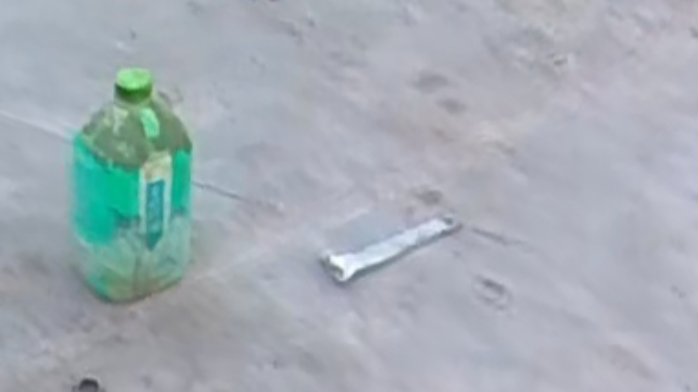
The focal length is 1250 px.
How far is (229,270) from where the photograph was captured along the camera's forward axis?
1.132 m

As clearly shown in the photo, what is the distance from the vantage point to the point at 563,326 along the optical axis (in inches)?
43.73

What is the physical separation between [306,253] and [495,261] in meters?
0.174

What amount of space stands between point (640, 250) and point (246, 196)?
14.78 inches

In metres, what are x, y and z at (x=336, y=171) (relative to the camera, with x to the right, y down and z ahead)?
(-0.013, -0.025, 1.245)

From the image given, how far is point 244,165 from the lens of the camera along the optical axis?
1281mm

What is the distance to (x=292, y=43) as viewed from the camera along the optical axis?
143.6 centimetres

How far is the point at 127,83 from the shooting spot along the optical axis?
99.1cm

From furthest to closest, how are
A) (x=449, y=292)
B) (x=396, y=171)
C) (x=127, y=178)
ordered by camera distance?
(x=396, y=171) → (x=449, y=292) → (x=127, y=178)

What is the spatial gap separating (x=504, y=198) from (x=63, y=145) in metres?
0.446

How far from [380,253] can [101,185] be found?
0.273m

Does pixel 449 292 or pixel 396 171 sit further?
pixel 396 171

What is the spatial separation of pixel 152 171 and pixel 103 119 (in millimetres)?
58

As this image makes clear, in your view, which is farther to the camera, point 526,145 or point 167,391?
point 526,145

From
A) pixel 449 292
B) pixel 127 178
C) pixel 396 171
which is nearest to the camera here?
pixel 127 178

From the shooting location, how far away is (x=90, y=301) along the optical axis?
107.9 cm

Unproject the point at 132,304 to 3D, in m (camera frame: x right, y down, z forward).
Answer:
(-0.189, 0.095, 1.090)

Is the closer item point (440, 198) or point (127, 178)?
point (127, 178)

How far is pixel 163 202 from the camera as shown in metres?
1.034

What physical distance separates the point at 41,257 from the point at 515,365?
43.3cm

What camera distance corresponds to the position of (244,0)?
149.3 centimetres

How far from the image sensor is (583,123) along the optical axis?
1.244m

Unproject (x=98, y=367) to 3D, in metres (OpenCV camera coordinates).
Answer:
(-0.210, 0.143, 1.045)
